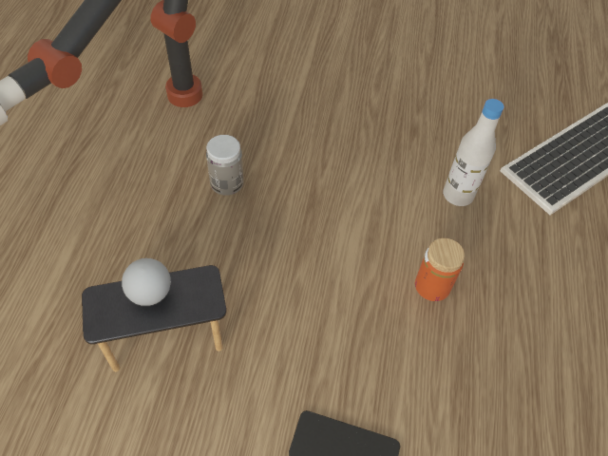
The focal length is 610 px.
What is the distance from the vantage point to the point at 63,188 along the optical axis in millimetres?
1141

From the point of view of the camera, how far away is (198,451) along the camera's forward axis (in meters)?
0.882

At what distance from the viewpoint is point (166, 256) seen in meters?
1.066

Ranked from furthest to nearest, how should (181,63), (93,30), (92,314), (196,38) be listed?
(196,38)
(181,63)
(93,30)
(92,314)

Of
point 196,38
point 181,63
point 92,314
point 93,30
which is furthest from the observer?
point 196,38

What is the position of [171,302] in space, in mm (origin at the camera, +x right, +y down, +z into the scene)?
(-191, 108, 882)

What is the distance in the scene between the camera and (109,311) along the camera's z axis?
0.870 meters

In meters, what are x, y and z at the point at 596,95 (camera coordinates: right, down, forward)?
(0.643, -0.292, 1.345)

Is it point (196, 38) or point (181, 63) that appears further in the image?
point (196, 38)

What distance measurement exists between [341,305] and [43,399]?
484 mm

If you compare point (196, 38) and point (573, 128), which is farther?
point (196, 38)

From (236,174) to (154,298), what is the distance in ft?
1.103

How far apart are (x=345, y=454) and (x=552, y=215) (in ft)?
1.979

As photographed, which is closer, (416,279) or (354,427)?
(354,427)

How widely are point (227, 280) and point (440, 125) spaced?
562mm

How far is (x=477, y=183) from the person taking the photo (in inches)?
43.52

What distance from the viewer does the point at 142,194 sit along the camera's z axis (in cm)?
114.1

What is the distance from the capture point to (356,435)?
2.940 feet

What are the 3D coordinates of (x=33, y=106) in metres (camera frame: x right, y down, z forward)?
(-0.556, -0.249, 1.257)

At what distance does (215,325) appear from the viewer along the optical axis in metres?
0.895

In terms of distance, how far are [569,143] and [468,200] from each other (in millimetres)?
272

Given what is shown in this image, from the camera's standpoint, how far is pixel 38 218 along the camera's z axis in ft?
3.609

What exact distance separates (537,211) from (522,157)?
0.124 metres
